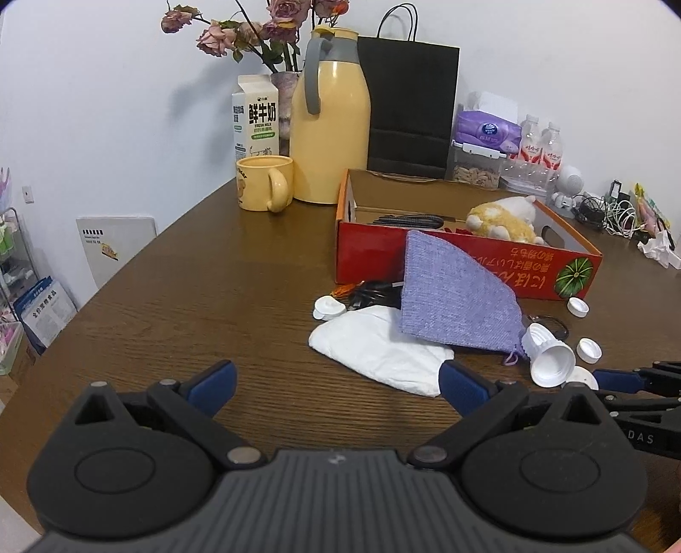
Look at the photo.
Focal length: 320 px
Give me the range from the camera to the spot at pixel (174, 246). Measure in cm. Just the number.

39.5

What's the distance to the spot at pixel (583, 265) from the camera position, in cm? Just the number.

29.5

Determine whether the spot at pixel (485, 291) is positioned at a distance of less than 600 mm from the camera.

yes

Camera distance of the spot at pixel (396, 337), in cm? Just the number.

25.2

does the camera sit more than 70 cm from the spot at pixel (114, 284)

no

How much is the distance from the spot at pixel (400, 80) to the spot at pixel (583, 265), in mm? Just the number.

476

